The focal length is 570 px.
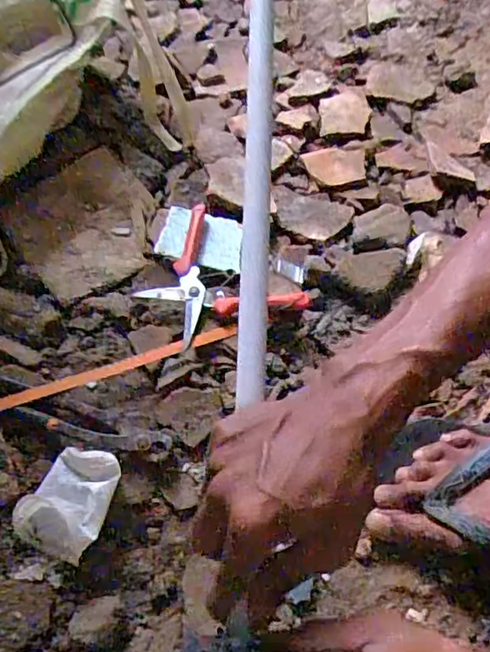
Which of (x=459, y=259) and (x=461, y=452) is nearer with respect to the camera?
(x=459, y=259)

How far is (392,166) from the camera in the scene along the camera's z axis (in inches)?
27.94

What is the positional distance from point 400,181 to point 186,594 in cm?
51.7

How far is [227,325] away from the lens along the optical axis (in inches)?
22.35

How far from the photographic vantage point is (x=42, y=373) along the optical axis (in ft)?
1.783

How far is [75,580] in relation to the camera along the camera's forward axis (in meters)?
0.453

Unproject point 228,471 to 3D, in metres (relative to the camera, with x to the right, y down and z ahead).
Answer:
(-0.009, 0.080, 0.305)

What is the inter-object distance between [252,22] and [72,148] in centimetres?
37.4

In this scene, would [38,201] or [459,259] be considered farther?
[38,201]

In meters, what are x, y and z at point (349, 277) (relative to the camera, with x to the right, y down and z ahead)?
(0.107, -0.048, 0.599)

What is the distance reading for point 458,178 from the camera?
27.69 inches

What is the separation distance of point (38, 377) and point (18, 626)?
0.722 feet

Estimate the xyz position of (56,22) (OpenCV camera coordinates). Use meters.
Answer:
(-0.230, -0.367, 0.717)

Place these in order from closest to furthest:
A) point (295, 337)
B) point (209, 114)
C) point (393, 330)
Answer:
point (393, 330), point (295, 337), point (209, 114)

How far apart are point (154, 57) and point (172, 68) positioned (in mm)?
30

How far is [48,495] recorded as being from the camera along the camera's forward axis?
1.492 feet

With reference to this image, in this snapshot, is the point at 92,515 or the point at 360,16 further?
the point at 360,16

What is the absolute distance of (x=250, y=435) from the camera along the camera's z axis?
31.5 centimetres

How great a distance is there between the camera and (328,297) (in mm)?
587

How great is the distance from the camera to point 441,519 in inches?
18.13

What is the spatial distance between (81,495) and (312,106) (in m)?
0.556

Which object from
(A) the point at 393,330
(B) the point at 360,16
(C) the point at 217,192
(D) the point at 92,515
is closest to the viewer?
(A) the point at 393,330

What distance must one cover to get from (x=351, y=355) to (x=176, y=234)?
35.0cm
